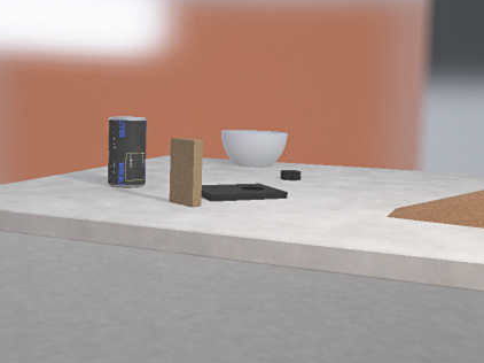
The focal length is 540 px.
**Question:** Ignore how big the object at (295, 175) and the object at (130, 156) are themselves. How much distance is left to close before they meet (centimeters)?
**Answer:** 29.4

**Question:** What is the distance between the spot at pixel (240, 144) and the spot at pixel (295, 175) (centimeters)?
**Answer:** 23.5

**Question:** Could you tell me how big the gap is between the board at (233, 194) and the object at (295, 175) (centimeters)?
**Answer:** 14.9

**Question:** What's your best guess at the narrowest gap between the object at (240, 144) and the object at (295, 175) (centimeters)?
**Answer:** 16.9

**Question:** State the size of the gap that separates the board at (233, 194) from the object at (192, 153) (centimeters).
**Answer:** 3.8

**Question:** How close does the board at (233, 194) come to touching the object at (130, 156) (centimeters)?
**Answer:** 9.1

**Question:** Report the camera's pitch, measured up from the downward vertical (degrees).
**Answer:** 82

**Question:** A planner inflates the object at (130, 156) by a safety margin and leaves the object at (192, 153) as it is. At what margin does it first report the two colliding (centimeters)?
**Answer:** 14.1

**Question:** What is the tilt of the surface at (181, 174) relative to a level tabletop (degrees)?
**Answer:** 90

